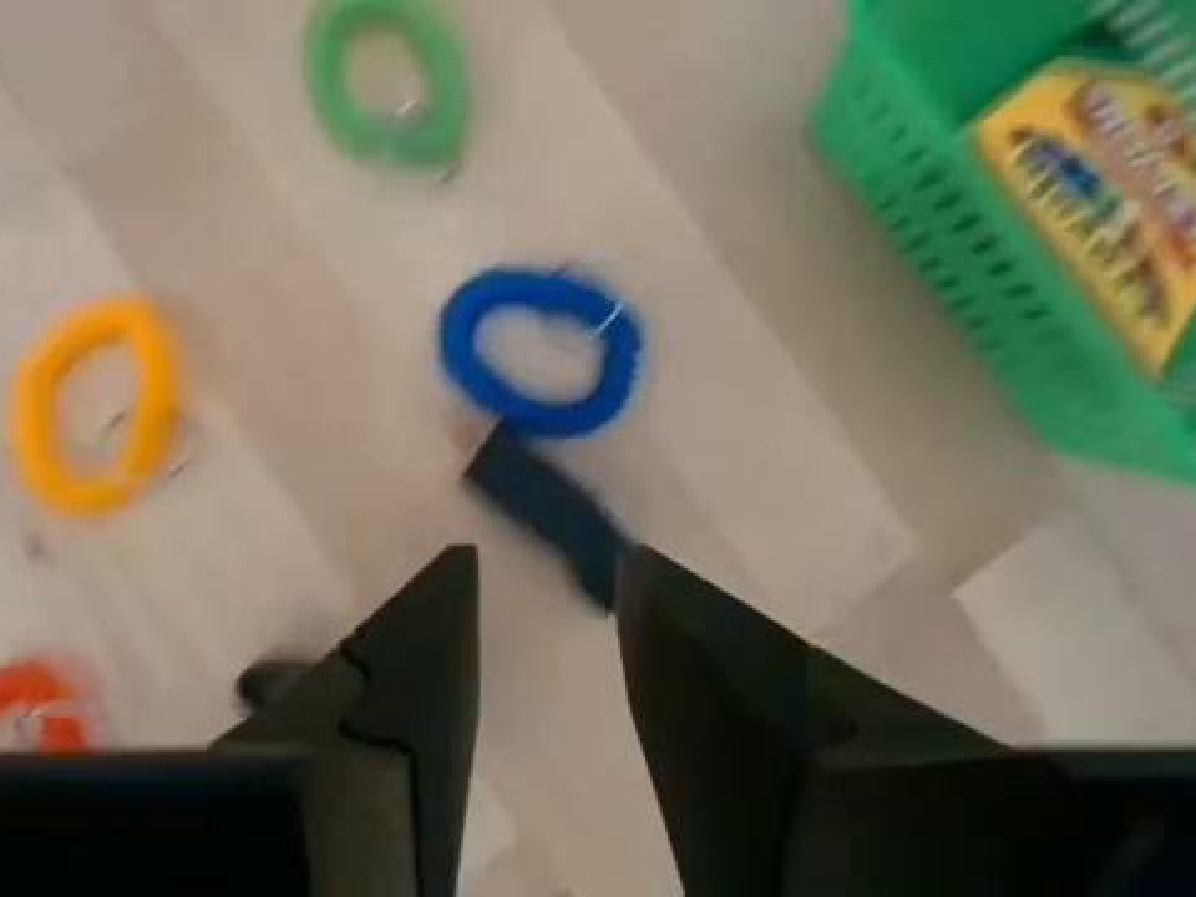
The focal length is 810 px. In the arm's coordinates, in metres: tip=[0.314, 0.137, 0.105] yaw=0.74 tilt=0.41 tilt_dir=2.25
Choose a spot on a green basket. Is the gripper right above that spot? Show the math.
Green basket: at (938, 53)
Going straight down, the gripper lands at: (511, 532)
Gap right in the picture: about 0.129 m
Gap up in the picture: about 0.144 m
Picture right, in the arm's axes = (cos(yaw), sin(yaw)) = (cos(0.74), sin(0.74)) = (0.738, 0.674)
Picture up, in the arm's axes = (-sin(yaw), cos(yaw)) = (-0.674, 0.738)
Move = gap right * picture right + gap up * picture up = 0.129 * (0.738, 0.674) + 0.144 * (-0.674, 0.738) = (-0.002, 0.193) m
New position = tip + move = (0.314, 0.137) + (-0.002, 0.193) = (0.312, 0.330) m
Distance to move = sqrt((-0.002)^2 + 0.193^2) = 0.193 m
Lined up (within 0.02 m)? 0.193 >= 0.02, so no
